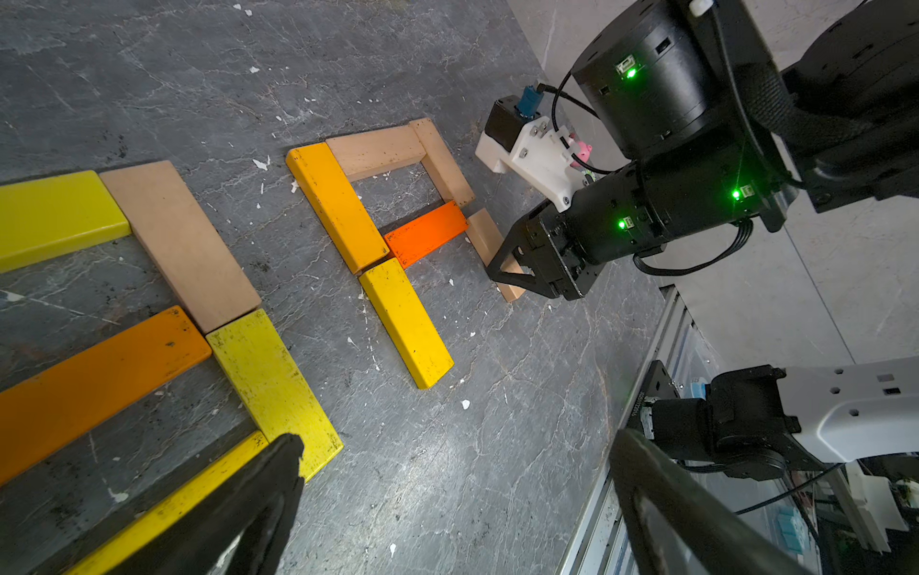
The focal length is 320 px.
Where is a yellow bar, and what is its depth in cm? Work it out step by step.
Position in the image: (394, 298)
Endpoints: (376, 266), (438, 379)
Size in the image = sqrt((438 - 376)**2 + (379 - 266)**2) = 129 px
Real size ~ 8.9 cm
Distance = focal length * real size / size in the image = 320 * 8.9 / 129 = 22.1 cm
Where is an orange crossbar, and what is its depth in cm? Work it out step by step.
Position in the image: (442, 224)
Endpoints: (418, 218), (437, 248)
Size in the image = sqrt((437 - 418)**2 + (248 - 218)**2) = 36 px
Real size ~ 2.9 cm
Distance = focal length * real size / size in the image = 320 * 2.9 / 36 = 25.8 cm
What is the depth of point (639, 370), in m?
0.443
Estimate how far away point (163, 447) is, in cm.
15.2
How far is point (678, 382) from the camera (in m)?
0.495
